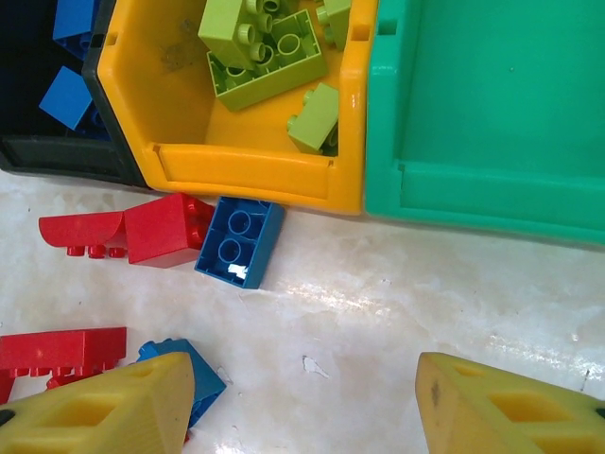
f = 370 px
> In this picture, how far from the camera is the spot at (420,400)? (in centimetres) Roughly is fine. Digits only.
9
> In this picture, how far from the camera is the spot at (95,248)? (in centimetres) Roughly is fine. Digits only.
22
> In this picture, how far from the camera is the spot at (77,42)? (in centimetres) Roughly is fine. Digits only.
26
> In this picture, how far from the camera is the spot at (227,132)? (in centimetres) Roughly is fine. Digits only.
23
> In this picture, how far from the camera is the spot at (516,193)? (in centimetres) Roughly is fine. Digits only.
15
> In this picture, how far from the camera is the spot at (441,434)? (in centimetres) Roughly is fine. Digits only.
8
